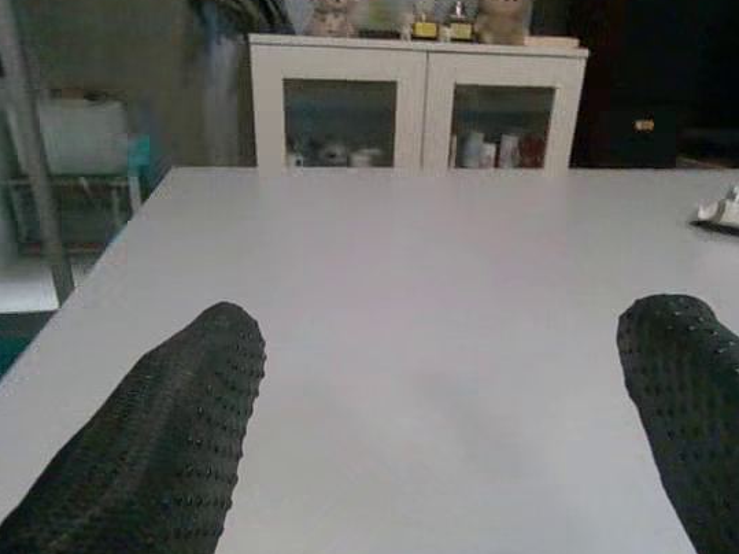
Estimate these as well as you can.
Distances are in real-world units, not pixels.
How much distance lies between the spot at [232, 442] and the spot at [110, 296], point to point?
The distance is about 37.6cm.
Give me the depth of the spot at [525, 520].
22.9cm or so.
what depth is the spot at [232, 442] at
8.9cm.
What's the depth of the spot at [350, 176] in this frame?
Around 83.6cm.
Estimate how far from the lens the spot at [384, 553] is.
That's 21.3cm.
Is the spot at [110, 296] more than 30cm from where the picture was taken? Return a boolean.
True
